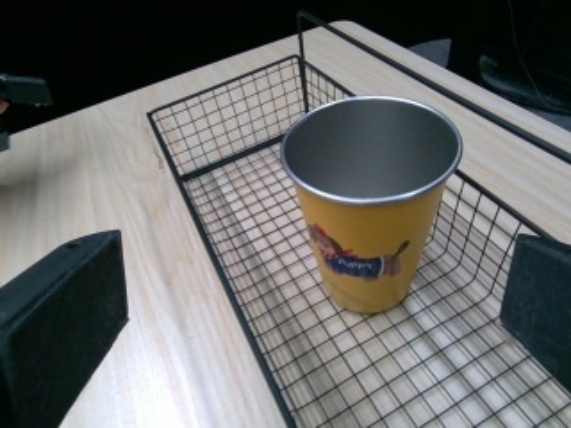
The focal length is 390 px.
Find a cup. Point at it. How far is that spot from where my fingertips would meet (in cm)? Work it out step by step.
Where the fingertips would meet: pixel (304, 236), depth ≈ 11.2 cm
Cup: pixel (370, 222), depth ≈ 17.2 cm
Forward = object depth − fingertip depth = 17.2 − 11.2 = 6.0 cm
Right of the fingertips ≈ 3.4 cm
Down from the fingertips ≈ -0.3 cm
Total distance = √(forward² + right² + down²) = √(6.0² + 3.4² + (-0.3)²) = 6.9 cm
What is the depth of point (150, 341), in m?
0.262
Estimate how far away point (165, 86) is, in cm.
53.2
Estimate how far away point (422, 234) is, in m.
0.195
